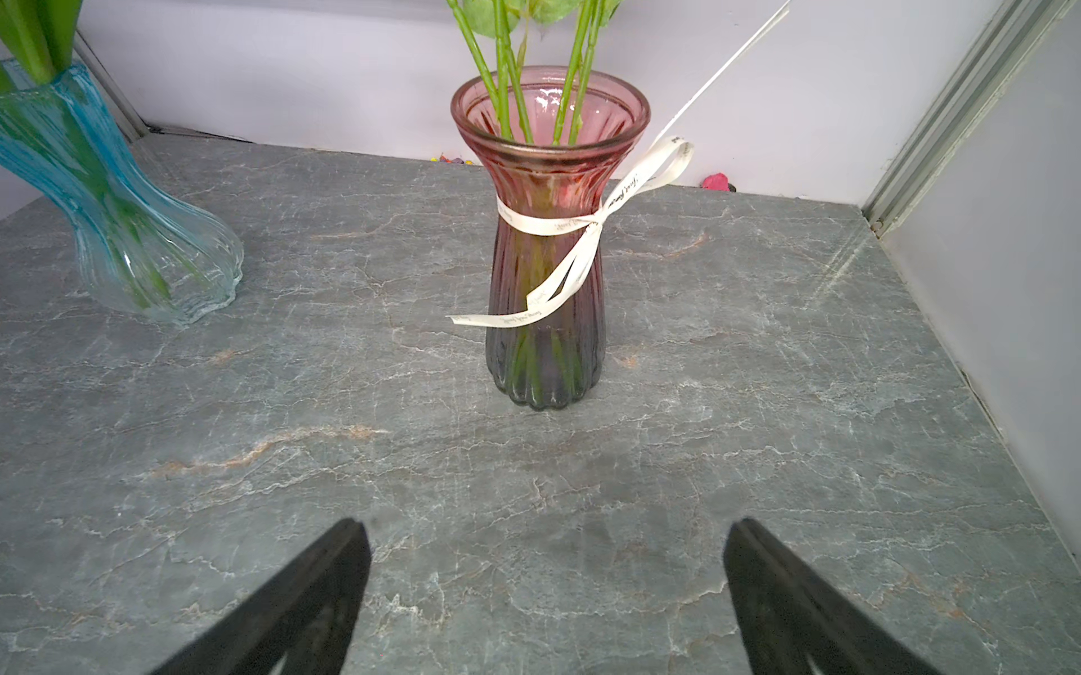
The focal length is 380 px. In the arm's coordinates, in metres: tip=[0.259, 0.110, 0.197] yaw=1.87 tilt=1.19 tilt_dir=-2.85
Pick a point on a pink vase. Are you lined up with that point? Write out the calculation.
Pink vase: pixel (545, 263)
Where the gripper would land if it went straight down: (541, 629)
Offset right in the picture ≈ 0.000 m
Offset up in the picture ≈ 0.148 m
Picture right, in the arm's axes = (cos(yaw), sin(yaw)) = (cos(1.87), sin(1.87)) = (-0.295, 0.956)
Picture up, in the arm's axes = (-sin(yaw), cos(yaw)) = (-0.956, -0.295)
Move = offset right × picture right + offset up × picture up = 0.000 × (-0.295, 0.956) + 0.148 × (-0.956, -0.295) = (-0.141, -0.044) m
Target = tip + move = (0.259, 0.110) + (-0.141, -0.044) = (0.118, 0.066) m
Length of the move = √((-0.141)² + (-0.044)²) = 0.148 m
Lined up (within 0.02 m)? 0.148 ≥ 0.02, so no
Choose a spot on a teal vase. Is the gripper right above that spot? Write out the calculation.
Teal vase: pixel (115, 205)
Where the gripper would land if it went straight down: (541, 629)
Offset right in the picture ≈ -0.350 m
Offset up in the picture ≈ 0.245 m
Picture right, in the arm's axes = (cos(yaw), sin(yaw)) = (cos(1.87), sin(1.87)) = (-0.295, 0.956)
Picture up, in the arm's axes = (-sin(yaw), cos(yaw)) = (-0.956, -0.295)
Move = offset right × picture right + offset up × picture up = -0.350 × (-0.295, 0.956) + 0.245 × (-0.956, -0.295) = (-0.131, -0.407) m
Target = tip + move = (0.259, 0.110) + (-0.131, -0.407) = (0.128, -0.297) m
Length of the move = √((-0.131)² + (-0.407)²) = 0.428 m
Lined up (within 0.02 m)? 0.428 ≥ 0.02, so no
